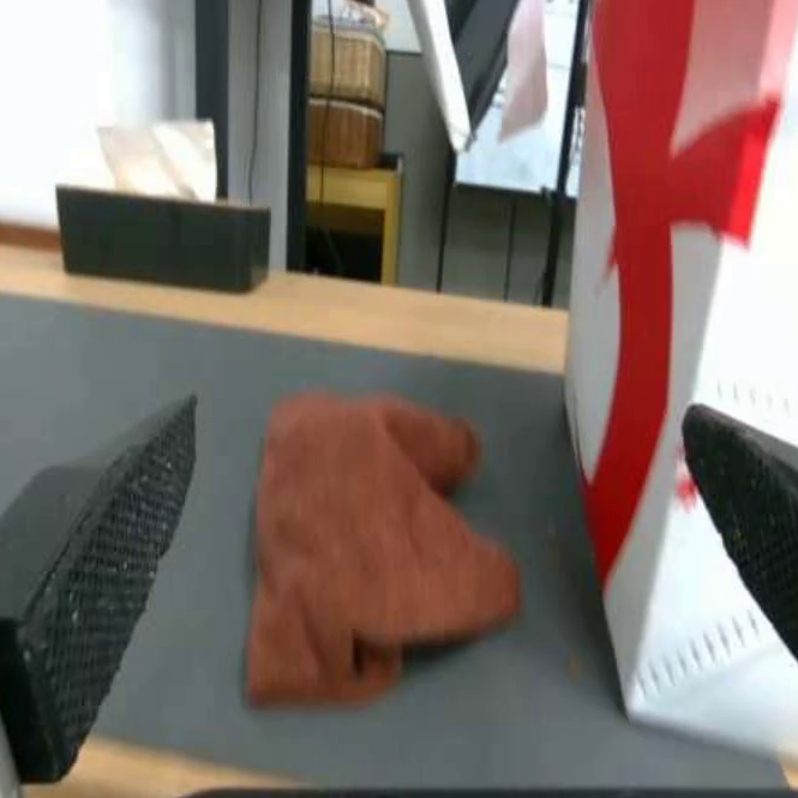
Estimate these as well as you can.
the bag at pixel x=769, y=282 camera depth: 17.5 cm
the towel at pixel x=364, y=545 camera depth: 21.7 cm
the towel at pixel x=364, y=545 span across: 11.0 cm
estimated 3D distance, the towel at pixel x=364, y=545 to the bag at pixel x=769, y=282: 14.7 cm
